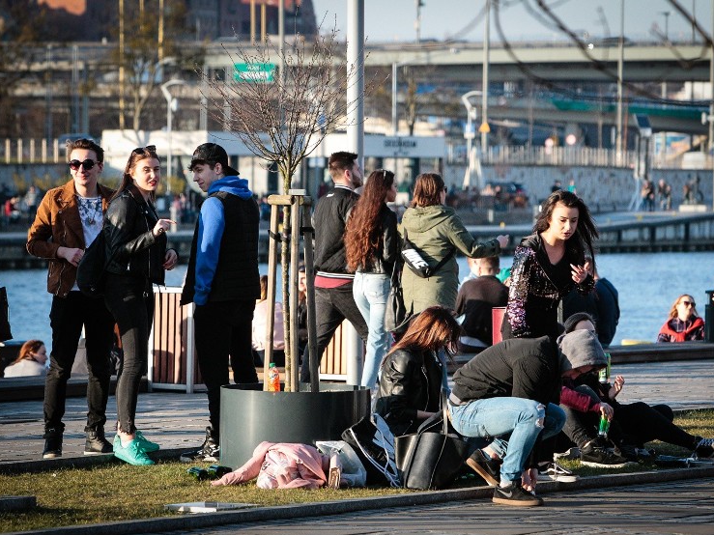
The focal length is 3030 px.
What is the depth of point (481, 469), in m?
17.672
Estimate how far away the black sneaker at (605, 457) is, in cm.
1993.7
